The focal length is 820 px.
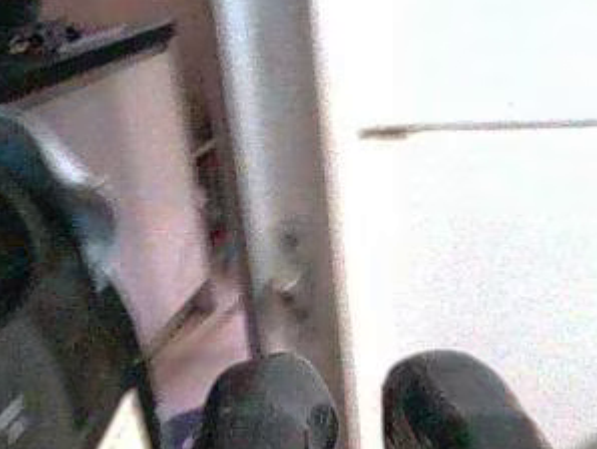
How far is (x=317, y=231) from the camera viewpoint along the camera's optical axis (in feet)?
1.27

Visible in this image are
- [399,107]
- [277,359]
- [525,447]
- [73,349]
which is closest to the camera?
[525,447]

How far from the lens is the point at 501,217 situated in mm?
368

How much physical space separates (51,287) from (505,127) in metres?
0.20

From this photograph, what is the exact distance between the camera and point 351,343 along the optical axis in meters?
0.41

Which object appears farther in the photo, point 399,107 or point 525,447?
point 399,107

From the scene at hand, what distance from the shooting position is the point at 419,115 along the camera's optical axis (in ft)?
1.17

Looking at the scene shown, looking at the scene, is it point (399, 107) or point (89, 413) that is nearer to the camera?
point (89, 413)

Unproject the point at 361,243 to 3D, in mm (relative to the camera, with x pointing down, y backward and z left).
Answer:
(10, -386, -30)

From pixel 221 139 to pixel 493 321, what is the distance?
157mm

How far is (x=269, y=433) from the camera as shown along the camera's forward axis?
7.6cm

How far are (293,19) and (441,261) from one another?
0.13 metres

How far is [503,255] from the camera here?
0.38m

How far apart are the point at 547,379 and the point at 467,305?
0.06 meters

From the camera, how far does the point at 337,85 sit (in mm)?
356

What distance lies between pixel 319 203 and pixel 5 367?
170 mm

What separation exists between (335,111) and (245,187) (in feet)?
0.20

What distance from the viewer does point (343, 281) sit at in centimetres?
39.3

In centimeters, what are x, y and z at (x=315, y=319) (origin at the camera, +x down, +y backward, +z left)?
(4.8, -40.9, -0.9)

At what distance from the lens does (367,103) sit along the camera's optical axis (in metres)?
0.36

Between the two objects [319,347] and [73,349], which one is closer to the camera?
[73,349]

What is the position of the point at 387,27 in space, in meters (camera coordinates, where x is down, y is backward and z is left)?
(-0.080, -0.346, -0.037)

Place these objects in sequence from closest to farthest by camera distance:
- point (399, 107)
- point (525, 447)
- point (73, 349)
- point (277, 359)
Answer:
point (525, 447), point (277, 359), point (73, 349), point (399, 107)
